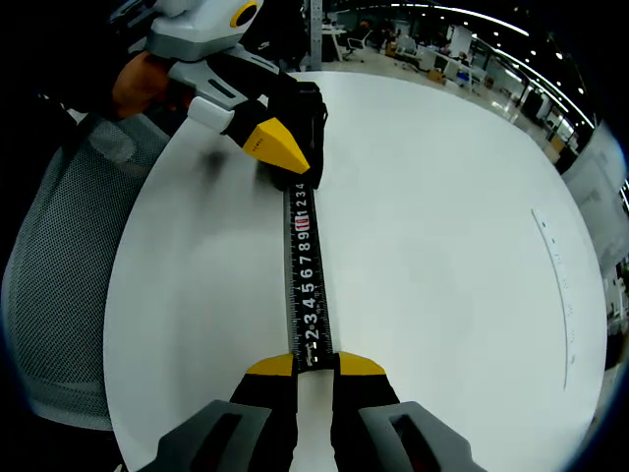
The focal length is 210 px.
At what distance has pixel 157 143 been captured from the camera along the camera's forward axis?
0.839 feet

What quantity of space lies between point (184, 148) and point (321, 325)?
26.8 centimetres

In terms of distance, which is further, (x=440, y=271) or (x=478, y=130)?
(x=478, y=130)

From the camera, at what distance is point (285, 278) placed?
0.14 meters

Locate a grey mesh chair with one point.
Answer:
(59, 296)

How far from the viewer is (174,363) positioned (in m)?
0.11

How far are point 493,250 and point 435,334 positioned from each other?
11.0 cm

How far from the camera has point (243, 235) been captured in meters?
0.16

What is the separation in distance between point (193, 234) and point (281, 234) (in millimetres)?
80

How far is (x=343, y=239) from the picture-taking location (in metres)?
0.15

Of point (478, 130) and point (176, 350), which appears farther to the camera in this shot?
point (478, 130)

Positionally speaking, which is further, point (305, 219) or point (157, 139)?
point (157, 139)

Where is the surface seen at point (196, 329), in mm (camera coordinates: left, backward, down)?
(88, -126, 58)

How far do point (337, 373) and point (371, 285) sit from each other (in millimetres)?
72

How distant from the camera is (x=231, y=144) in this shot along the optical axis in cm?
20.6

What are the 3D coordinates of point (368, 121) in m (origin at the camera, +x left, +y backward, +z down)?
(-0.064, -0.221, -0.162)

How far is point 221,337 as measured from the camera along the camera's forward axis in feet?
0.41

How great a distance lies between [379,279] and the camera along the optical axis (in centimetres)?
14.2
